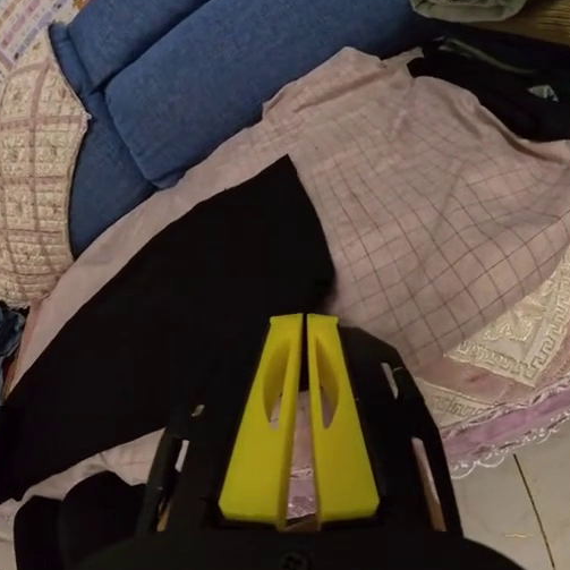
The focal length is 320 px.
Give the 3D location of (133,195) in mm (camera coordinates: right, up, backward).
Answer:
(-586, 352, -1153)

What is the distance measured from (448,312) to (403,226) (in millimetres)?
139

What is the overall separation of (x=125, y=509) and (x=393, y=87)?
1.02 m

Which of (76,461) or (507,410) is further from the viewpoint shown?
(76,461)

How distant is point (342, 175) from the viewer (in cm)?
54.5

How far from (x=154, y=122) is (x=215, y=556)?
45.12 inches

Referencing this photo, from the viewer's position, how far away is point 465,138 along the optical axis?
1.411 feet

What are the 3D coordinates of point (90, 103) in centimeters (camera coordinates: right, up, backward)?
(-73.6, 68.9, -98.9)

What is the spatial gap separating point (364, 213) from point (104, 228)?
113.5 cm

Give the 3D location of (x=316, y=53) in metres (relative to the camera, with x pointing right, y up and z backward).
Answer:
(0.074, 0.680, -0.809)

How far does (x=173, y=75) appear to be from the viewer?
2.844 feet

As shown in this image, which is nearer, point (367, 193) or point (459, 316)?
point (459, 316)

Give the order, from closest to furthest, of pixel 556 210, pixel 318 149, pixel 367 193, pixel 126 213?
pixel 556 210 → pixel 367 193 → pixel 318 149 → pixel 126 213

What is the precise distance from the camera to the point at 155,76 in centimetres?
87.8

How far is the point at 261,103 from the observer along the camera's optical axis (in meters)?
0.91

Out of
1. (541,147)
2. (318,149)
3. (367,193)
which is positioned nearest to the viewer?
(541,147)

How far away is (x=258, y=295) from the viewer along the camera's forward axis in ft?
1.53

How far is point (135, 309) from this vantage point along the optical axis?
667 mm

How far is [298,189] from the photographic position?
0.58 meters

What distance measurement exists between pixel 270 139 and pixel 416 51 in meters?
0.55

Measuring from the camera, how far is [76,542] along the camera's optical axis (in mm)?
349

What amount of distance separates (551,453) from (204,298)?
42.11 inches
